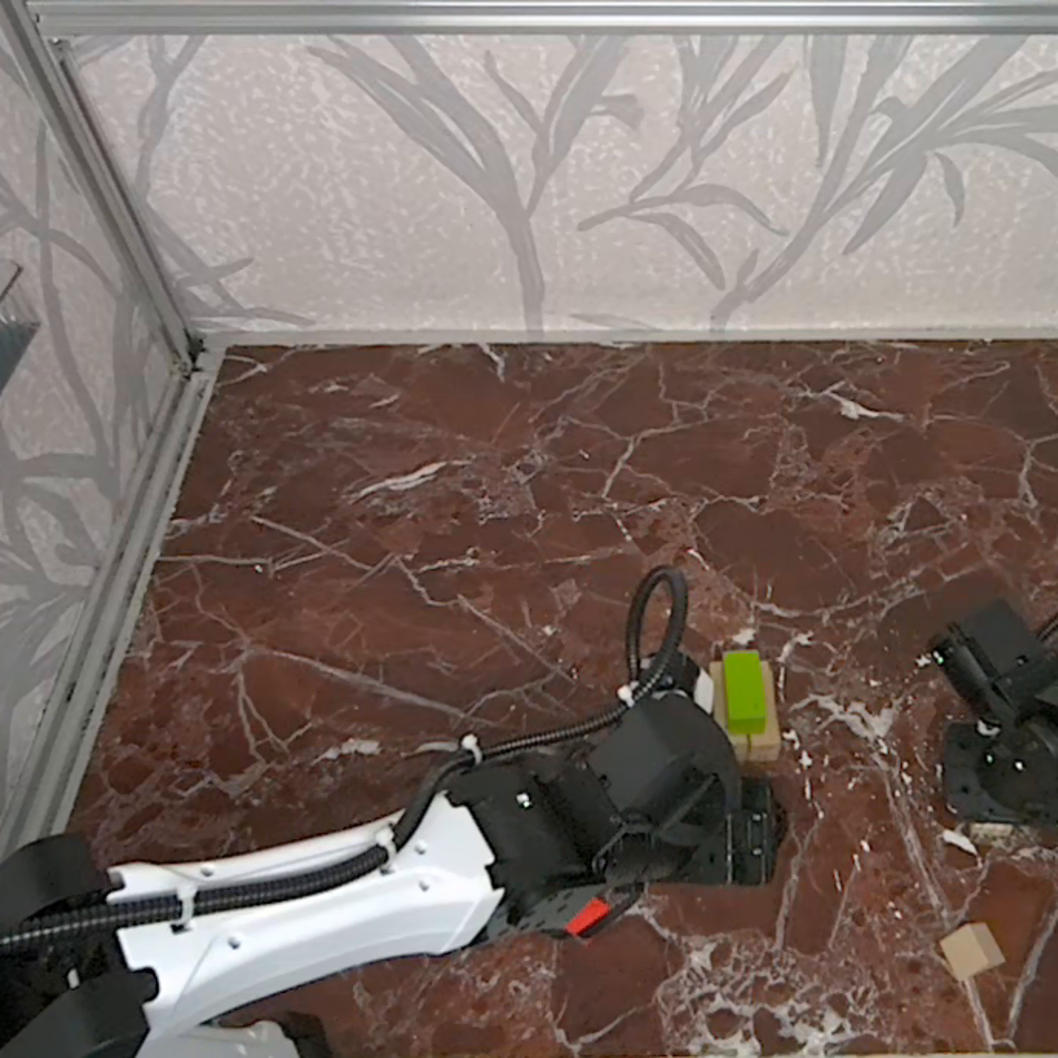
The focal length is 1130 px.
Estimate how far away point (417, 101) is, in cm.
105.9
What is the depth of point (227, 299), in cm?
124.8
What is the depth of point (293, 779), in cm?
92.5
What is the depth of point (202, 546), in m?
1.077
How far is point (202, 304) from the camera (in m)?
1.243
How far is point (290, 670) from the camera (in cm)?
99.3
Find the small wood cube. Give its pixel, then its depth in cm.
(970, 952), 82.9 cm
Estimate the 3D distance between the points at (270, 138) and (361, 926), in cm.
80.7
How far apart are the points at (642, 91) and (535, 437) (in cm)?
35.6
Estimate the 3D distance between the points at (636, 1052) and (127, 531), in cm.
70.7
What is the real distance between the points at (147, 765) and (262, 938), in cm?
53.2
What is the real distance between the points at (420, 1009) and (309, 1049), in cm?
16.8
